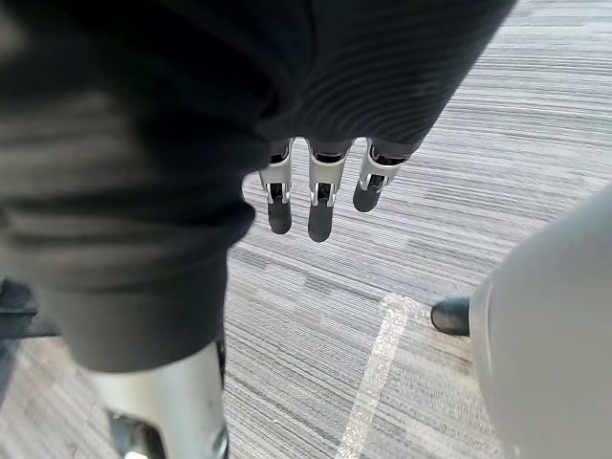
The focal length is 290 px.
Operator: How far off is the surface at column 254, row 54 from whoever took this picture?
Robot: 1.7 inches.
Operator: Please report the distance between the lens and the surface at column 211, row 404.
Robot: 2.4 inches.
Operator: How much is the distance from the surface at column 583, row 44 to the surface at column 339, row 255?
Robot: 23.7 inches.
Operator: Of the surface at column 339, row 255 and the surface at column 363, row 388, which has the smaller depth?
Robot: The surface at column 363, row 388.
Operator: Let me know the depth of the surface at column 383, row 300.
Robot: 21.1 inches.
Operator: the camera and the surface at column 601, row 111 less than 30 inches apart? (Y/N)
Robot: Y.
